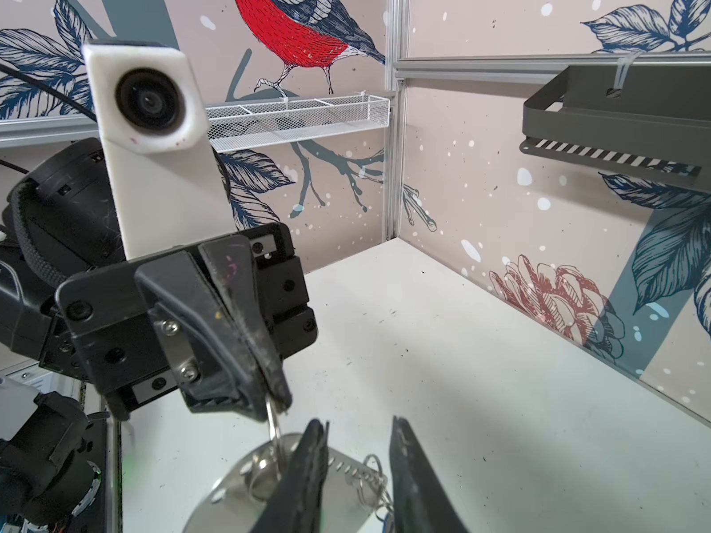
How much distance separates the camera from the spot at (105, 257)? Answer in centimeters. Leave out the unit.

18.4

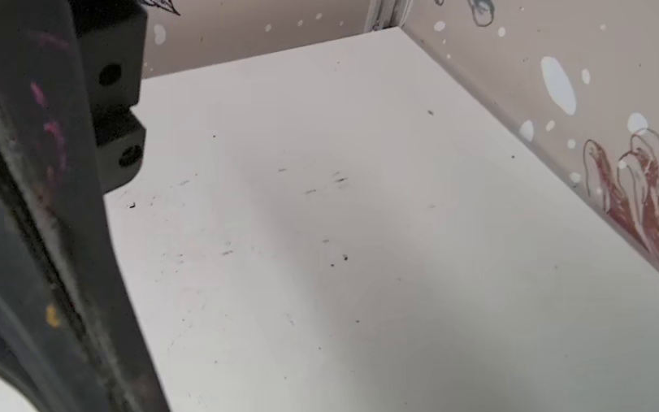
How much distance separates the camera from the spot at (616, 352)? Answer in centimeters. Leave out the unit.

52.5

